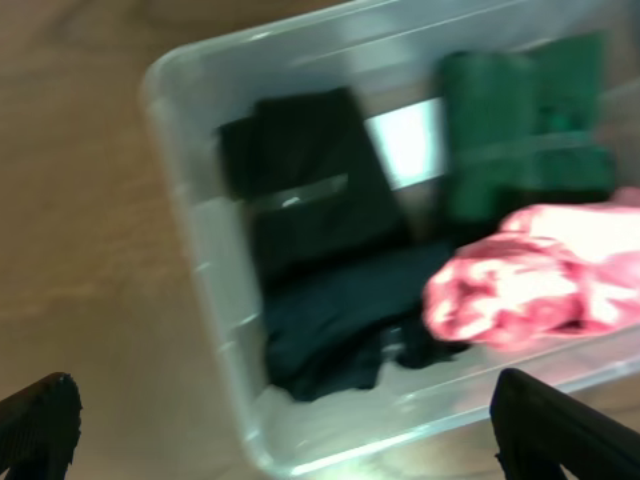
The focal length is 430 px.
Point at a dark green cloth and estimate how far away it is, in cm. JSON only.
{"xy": [520, 98], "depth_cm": 34.0}
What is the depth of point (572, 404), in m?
0.074
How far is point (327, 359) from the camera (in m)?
0.325
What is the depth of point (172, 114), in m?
0.283
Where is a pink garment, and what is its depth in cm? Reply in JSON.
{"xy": [583, 267], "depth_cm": 29.9}
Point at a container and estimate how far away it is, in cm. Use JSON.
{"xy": [367, 46], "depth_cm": 31.5}
